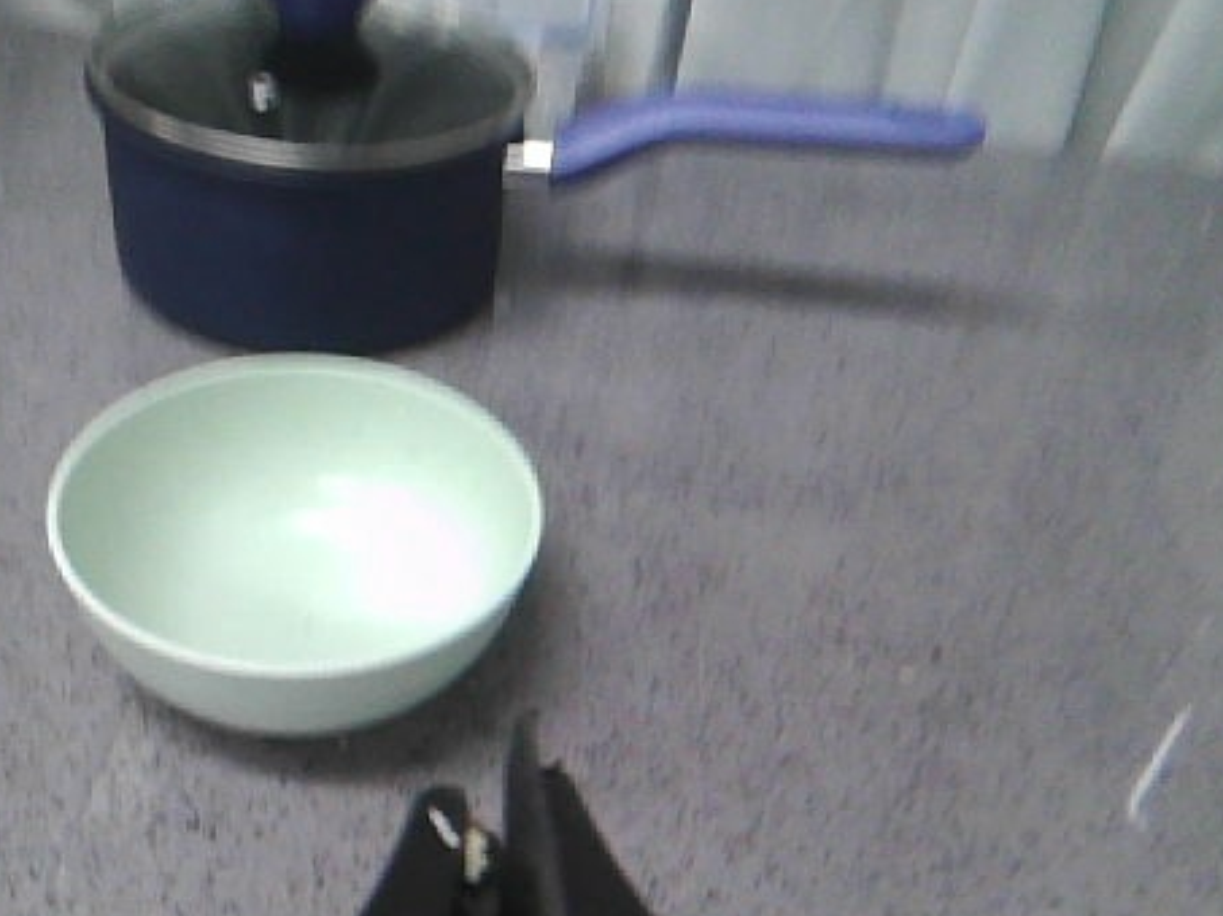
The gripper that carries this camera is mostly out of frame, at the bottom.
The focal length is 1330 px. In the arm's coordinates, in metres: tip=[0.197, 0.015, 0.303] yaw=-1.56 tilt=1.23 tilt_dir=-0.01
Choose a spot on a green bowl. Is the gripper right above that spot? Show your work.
Green bowl: pixel (298, 536)
Where the gripper would land: below the picture
Gap right in the picture ≈ -0.055 m
Gap up in the picture ≈ 0.259 m
Picture right, in the arm's axes = (cos(yaw), sin(yaw)) = (cos(-1.56), sin(-1.56)) = (0.011, -1.000)
Picture up, in the arm's axes = (-sin(yaw), cos(yaw)) = (1.000, 0.011)
Move = gap right × picture right + gap up × picture up = -0.055 × (0.011, -1.000) + 0.259 × (1.000, 0.011) = (0.258, 0.058) m
Goal = tip + move = (0.197, 0.015) + (0.258, 0.058) = (0.455, 0.073) m
Length of the move = √(0.258² + 0.058²) = 0.264 m
Lined up (within 0.02 m)? 0.264 ≥ 0.02, so no
